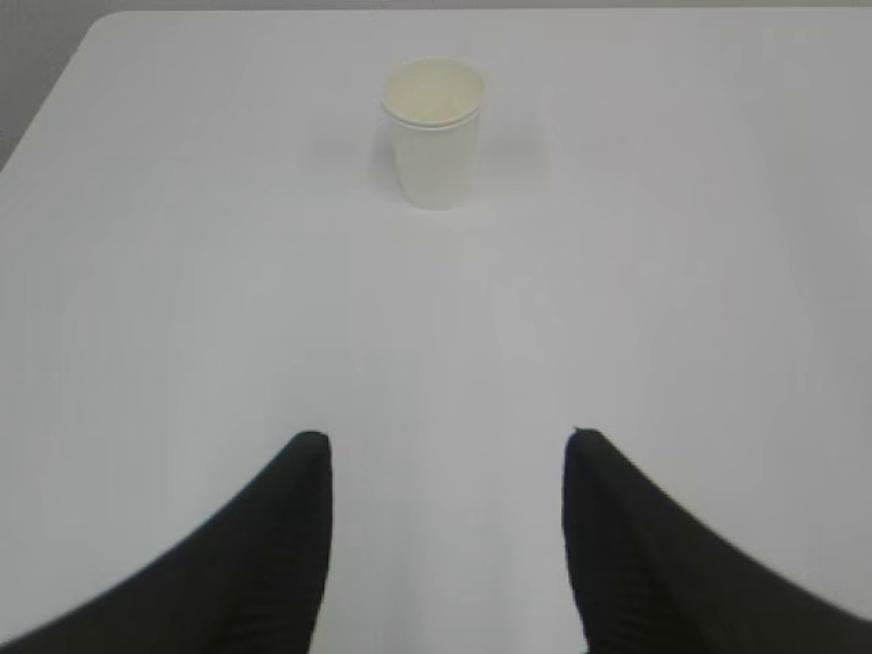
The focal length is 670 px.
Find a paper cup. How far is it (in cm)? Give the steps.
Location: (431, 98)
Edge pixels: (417, 206), (437, 57)
Size in the image = √((437 - 417)² + (206 - 57)²) = 150 px
Real size ≈ 10.3 cm
Depth = focal length × real size / size in the image = 670 × 10.3 / 150 = 46.0 cm
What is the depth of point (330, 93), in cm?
57.7
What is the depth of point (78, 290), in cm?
44.5
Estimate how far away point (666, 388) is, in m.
0.396
